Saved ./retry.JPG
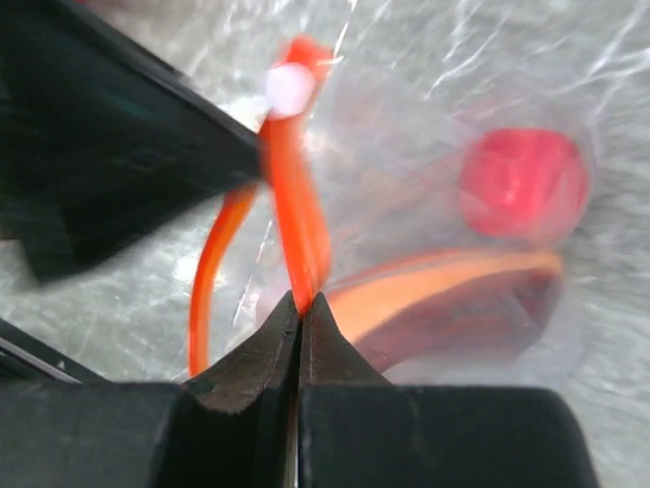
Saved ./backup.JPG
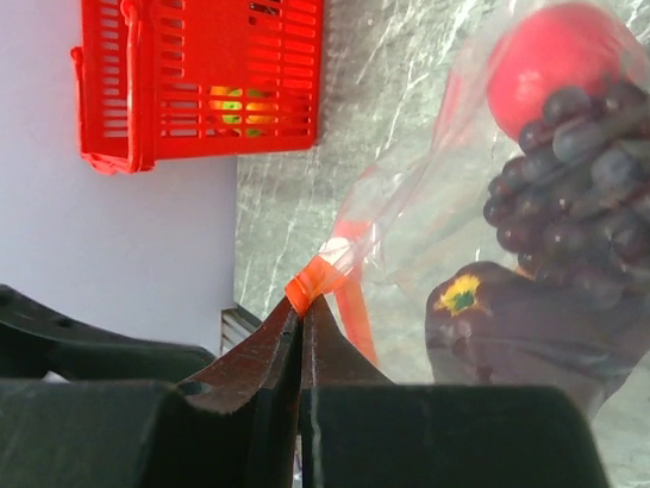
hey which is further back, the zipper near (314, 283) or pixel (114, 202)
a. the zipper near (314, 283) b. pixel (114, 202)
b
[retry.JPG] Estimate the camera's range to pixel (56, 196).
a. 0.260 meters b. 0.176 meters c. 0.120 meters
c
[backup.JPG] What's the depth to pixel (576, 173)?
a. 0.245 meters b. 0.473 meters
a
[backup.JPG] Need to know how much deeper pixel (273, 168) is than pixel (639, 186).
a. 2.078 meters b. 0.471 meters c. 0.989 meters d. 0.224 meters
b
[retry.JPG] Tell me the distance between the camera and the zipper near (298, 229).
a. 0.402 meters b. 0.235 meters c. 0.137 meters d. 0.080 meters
c
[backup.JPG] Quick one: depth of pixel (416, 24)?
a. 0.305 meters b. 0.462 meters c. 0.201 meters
b
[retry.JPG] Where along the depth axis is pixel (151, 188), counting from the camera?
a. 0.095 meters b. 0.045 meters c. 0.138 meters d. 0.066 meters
c
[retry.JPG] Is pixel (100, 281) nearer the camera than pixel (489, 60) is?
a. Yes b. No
b
